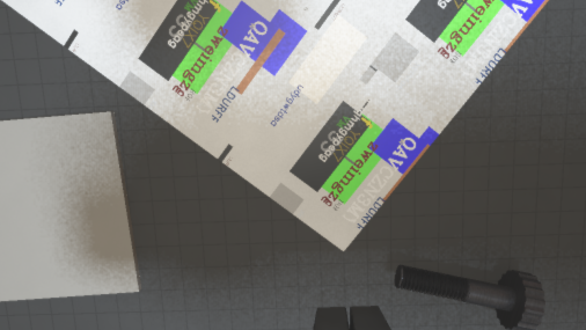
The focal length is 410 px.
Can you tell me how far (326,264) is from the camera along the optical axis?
182 mm

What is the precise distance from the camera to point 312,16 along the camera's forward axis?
0.165 meters

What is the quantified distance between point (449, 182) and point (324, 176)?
53mm

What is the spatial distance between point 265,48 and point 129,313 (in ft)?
0.436

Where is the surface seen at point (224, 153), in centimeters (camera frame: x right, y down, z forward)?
(-2.9, -0.5, 17.6)

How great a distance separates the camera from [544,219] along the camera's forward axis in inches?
6.83

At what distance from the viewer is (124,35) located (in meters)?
0.170

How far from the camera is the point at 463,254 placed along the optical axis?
0.583 ft

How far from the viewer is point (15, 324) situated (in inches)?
7.64

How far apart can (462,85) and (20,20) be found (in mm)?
182

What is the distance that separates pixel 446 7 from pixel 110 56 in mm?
137

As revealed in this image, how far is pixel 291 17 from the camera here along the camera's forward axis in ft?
0.542

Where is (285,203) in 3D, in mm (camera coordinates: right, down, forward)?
(-3, 16, 178)

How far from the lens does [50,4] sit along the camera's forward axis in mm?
169
